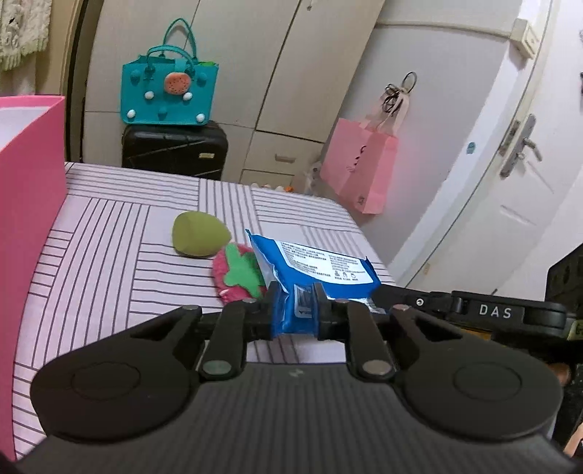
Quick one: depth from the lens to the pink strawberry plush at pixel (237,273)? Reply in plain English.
Depth: 198 mm.
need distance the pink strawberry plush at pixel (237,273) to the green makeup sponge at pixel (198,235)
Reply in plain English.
55 mm or so.
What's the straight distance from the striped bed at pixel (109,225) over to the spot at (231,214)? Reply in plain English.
Roughly 140 mm.
